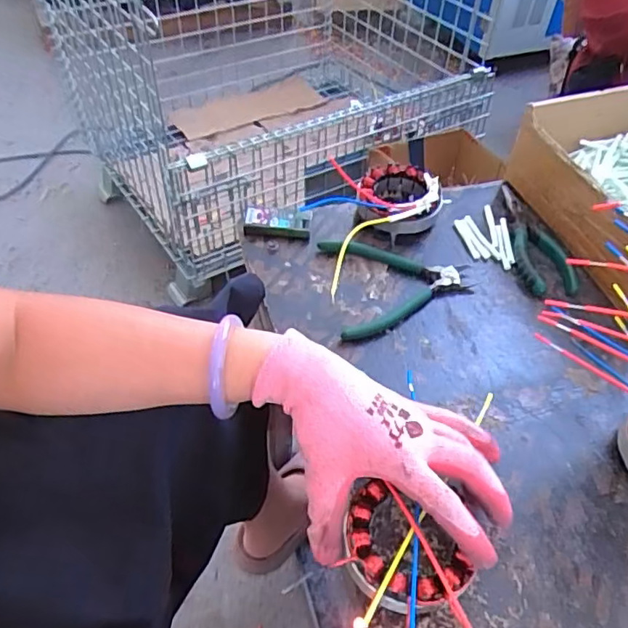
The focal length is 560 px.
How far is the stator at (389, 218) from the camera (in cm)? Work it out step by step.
Edge pixels: (333, 159), (333, 302)
Physical size parallel to the image plane ≈ 14.2 cm
Apparent size = 302 - 159 = 143 px
Depth = focal length · physical size / apparent size = 560 · 14.2 / 143 = 55.6 cm
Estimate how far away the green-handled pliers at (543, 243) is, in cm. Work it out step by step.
Edge pixels: (504, 183), (569, 296)
Physical size parallel to the image plane ≈ 13.6 cm
Apparent size = √((569 - 504)² + (296 - 183)²) = 130 px
Depth = focal length · physical size / apparent size = 560 · 13.6 / 130 = 58.6 cm
